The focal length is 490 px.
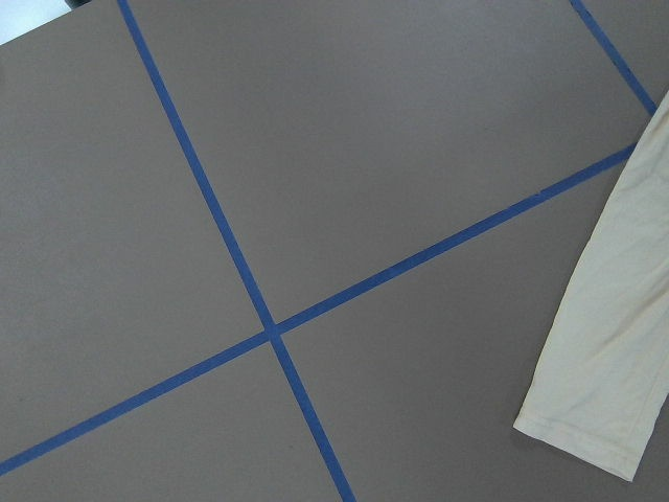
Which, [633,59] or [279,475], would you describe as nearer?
[279,475]

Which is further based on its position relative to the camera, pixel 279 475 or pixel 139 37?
pixel 139 37

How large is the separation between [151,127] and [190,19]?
0.402ft

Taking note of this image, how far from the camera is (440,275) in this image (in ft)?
1.402

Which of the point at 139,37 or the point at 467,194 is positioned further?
the point at 139,37

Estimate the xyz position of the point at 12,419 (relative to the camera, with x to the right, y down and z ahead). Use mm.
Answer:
(-285, 147, 427)

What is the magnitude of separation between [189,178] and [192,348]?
0.159 metres

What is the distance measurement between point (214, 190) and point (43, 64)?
235mm

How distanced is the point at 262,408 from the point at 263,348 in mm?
50

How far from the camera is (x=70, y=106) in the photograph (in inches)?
19.17

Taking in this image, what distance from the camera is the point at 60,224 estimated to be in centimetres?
46.1

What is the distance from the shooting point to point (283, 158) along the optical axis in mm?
460

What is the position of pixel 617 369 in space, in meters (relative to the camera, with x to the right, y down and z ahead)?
(0.232, 0.095, 0.399)

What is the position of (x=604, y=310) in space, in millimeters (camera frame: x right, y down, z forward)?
(227, 47, 410)

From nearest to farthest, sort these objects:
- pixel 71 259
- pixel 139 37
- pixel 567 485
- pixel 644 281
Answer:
pixel 567 485 < pixel 644 281 < pixel 71 259 < pixel 139 37

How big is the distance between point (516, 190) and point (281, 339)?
24.9cm

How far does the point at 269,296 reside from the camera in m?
0.434

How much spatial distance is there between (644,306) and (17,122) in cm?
61.1

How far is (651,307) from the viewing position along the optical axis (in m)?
0.406

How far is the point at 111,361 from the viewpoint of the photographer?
431 millimetres

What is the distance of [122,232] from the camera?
1.494ft

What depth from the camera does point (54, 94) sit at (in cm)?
49.1

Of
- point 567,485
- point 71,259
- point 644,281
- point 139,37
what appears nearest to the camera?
point 567,485
